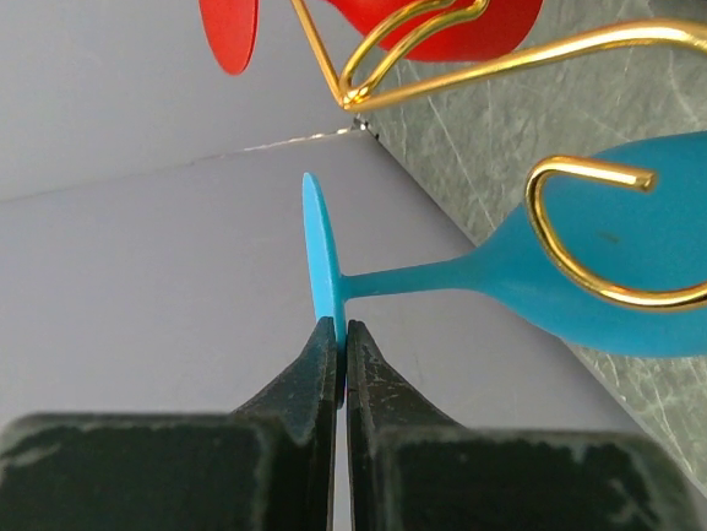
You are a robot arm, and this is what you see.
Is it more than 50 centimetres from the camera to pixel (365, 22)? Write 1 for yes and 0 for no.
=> 0
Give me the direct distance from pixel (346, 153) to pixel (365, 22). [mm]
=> 438 millimetres
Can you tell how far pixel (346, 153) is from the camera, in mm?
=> 684 millimetres
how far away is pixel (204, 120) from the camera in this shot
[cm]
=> 58.4 centimetres
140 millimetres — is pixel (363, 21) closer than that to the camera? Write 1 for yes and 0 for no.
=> 0
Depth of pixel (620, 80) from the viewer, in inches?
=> 14.4 inches
